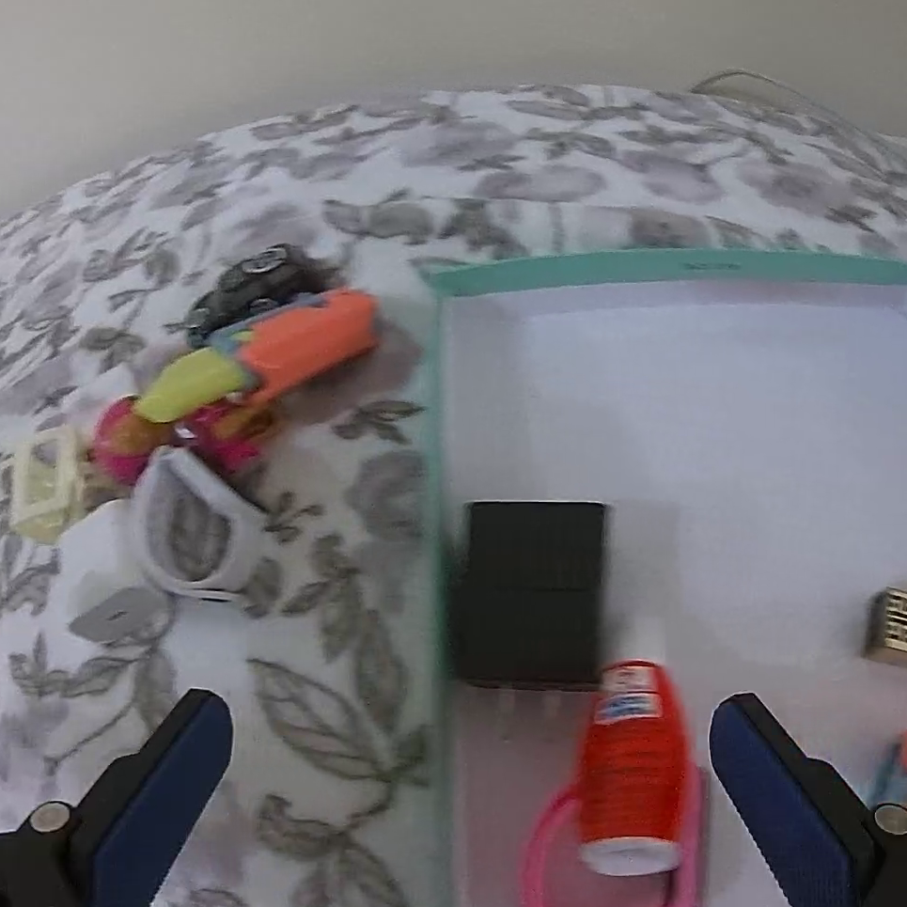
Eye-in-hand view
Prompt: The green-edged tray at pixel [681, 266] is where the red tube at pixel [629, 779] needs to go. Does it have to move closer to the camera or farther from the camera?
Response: Farther

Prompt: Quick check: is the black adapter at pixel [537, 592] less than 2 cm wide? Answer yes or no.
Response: No

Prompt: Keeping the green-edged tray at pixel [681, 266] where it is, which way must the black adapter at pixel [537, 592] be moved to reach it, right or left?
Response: Right

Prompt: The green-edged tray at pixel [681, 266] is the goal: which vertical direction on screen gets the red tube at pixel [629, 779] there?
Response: Up

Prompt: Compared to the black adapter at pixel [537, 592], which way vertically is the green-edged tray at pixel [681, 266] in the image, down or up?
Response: Up

